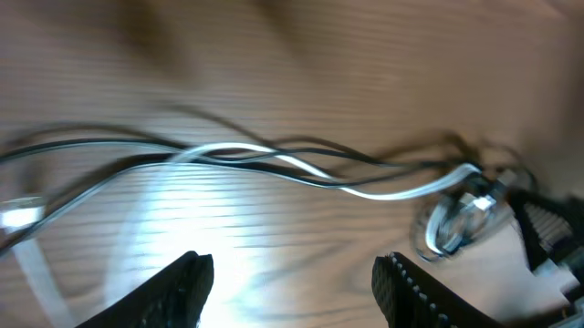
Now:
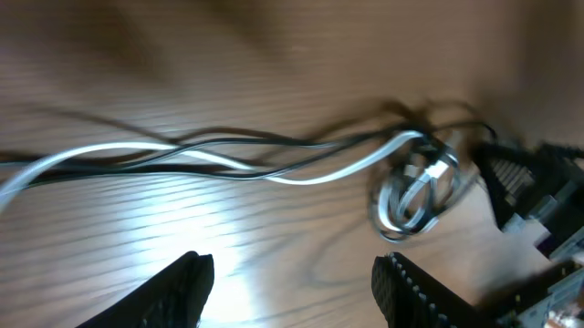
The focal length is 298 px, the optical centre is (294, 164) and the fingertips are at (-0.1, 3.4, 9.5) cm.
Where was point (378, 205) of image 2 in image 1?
[426, 226]
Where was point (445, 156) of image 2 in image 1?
[494, 191]
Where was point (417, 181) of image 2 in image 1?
[463, 209]
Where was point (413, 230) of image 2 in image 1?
[449, 254]
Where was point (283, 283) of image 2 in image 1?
[326, 285]
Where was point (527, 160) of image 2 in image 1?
[566, 212]
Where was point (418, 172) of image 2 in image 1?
[469, 201]
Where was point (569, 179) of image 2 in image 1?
out of view
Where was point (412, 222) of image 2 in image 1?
[449, 246]
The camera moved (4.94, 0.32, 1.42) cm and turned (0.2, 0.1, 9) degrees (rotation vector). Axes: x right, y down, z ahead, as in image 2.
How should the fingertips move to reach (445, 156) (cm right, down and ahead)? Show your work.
In image 1: (494, 191)
Lens distortion: small
With the camera's turn undone = (494, 191) rotated by (-0.2, -0.1, -9) degrees = (495, 160)
Parallax in x = 495 - 445 = 50 px
Pixels from centre = 495 - 294 = 201 px
Depth = (focal length * move right - pixels from centre * move ahead) / parallax = (298 * 4.94 - 201 * 1.42) / 50 = (1472.12 - 285.42) / 50 = 1186.7 / 50 = 23.7 cm
Right of the camera: about 12.2 cm
Down from the camera: about -0.7 cm
From the fingertips = (right, down, depth) - fingertips = (12.2, -0.7, 23.7) - (-0.1, 3.4, 9.5) = (12.3, -4.1, 14.2) cm
Between the fingers? no
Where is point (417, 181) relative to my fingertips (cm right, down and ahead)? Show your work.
In image 1: (463, 209)
Lens distortion: small
With the camera's turn undone = (463, 209) rotated by (-0.2, -0.1, -9) degrees = (467, 183)
Parallax in x = 467 - 417 = 50 px
Pixels from centre = 467 - 294 = 173 px
Depth = (focal length * move right - pixels from centre * move ahead) / parallax = (298 * 4.94 - 173 * 1.42) / 50 = (1472.12 - 245.66) / 50 = 1226.46 / 50 = 24.5 cm
Right of the camera = (x - centre x) * depth / focal length = (417 - 294) * 24.5 / 298 = 10.1 cm
Down from the camera = (y - centre y) * depth / focal length = (181 - 164) * 24.5 / 298 = 1.4 cm
From the fingertips = (right, down, depth) - fingertips = (10.1, 1.4, 24.5) - (-0.1, 3.4, 9.5) = (10.2, -2.0, 15.0) cm
Between the fingers? no
